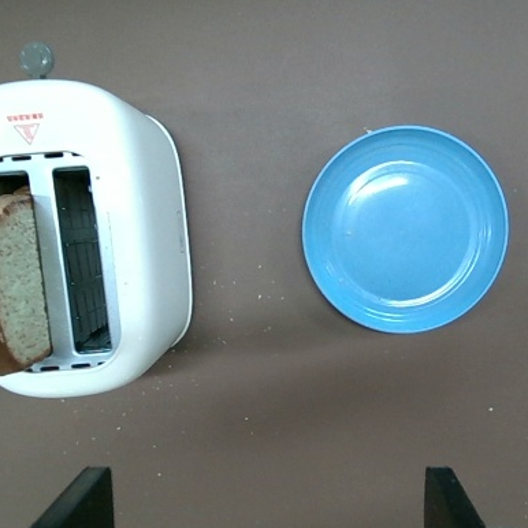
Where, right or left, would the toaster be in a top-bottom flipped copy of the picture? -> left
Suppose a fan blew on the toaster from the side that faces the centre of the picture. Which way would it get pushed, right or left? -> left
